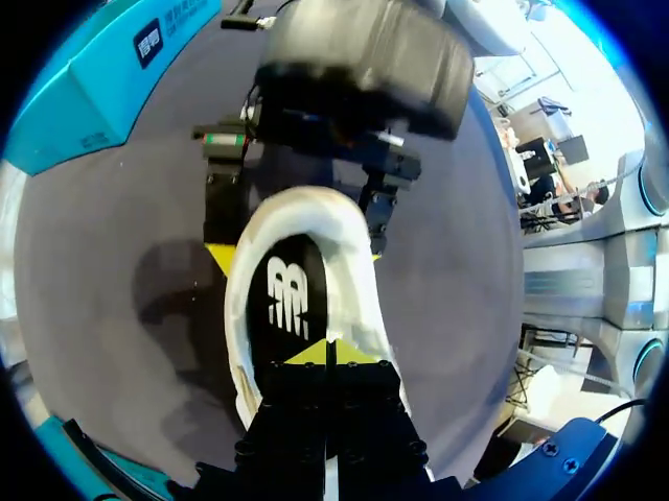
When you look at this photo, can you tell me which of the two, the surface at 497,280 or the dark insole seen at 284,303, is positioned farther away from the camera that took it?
the surface at 497,280

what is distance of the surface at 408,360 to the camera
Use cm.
22.0 cm

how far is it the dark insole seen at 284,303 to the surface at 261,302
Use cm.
1.6 cm

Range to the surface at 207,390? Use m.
0.153 m

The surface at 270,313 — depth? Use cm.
13.9 cm

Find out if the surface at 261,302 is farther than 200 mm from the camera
nope

